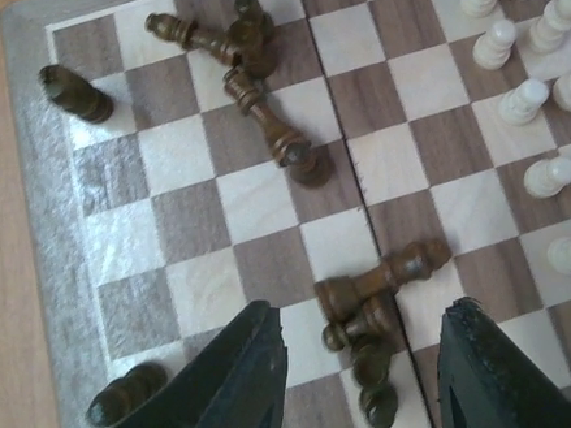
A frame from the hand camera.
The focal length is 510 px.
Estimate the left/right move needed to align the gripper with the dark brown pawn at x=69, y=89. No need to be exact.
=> Measured sideways from the fingers, the position of the dark brown pawn at x=69, y=89 is 12 centimetres left.
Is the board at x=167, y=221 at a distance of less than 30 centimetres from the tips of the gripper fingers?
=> Yes.
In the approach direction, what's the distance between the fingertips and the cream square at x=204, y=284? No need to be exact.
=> Counting only the direction the gripper points, the cream square at x=204, y=284 is ahead of the jaw tips by 9 centimetres.
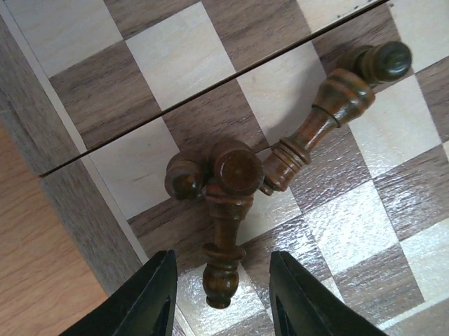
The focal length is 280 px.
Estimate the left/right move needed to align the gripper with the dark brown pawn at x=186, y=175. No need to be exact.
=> Measured sideways from the fingers, the position of the dark brown pawn at x=186, y=175 is 1 centimetre left.
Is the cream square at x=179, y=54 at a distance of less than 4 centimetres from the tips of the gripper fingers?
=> No.
